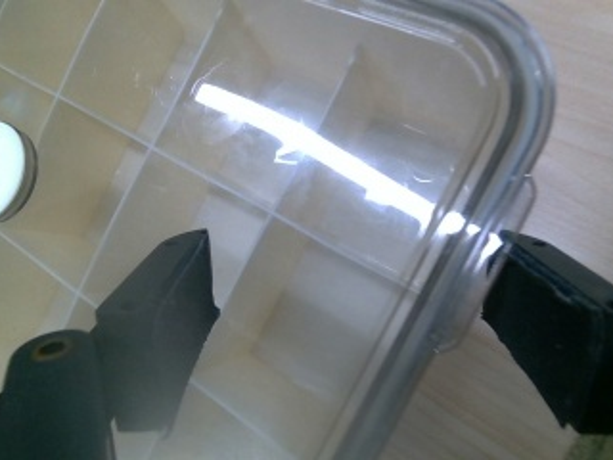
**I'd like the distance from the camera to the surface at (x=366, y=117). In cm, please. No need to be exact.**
17 cm.

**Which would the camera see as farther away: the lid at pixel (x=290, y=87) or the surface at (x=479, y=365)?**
The lid at pixel (x=290, y=87).

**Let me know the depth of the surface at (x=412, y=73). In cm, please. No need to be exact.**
14 cm.

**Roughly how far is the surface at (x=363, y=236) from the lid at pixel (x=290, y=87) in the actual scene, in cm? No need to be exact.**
8 cm.

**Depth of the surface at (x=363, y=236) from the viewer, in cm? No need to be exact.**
18 cm.

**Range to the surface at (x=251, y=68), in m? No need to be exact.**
0.18 m.

